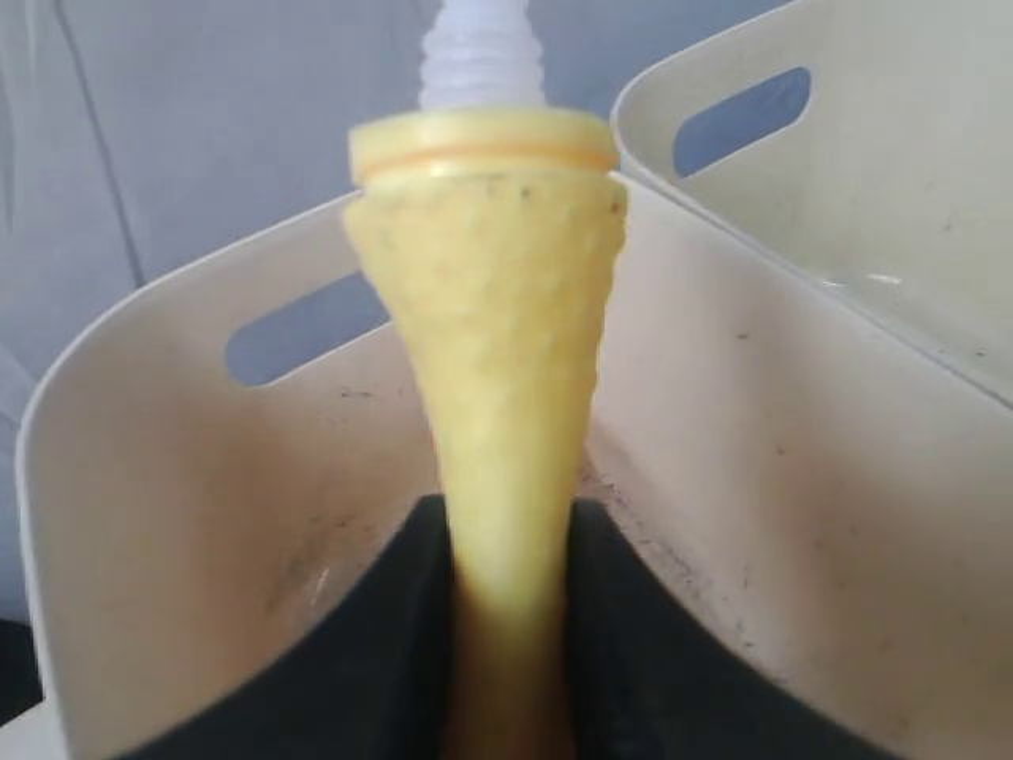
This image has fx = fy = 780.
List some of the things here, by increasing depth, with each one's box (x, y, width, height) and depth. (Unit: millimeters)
1. white plastic bin: [17, 184, 996, 576], 204 mm
2. white plastic bin: [613, 0, 400, 399], 362 mm

